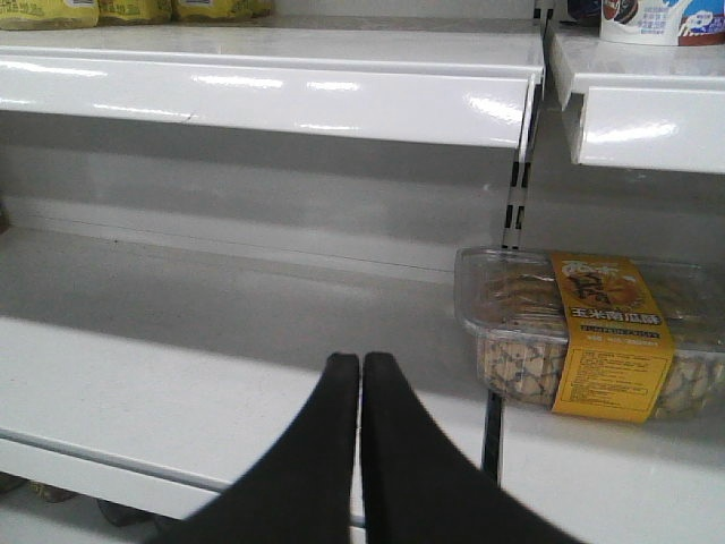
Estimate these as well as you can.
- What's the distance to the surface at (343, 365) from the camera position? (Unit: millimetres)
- 109 millimeters.
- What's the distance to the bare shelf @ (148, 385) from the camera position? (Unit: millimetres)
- 519 millimeters.
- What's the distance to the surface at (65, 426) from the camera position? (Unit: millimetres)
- 472 millimeters.
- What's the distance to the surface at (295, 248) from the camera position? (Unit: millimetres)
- 726 millimeters.
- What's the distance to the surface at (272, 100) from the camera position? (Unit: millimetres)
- 263 millimeters.
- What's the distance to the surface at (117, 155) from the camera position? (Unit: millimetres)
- 752 millimeters.
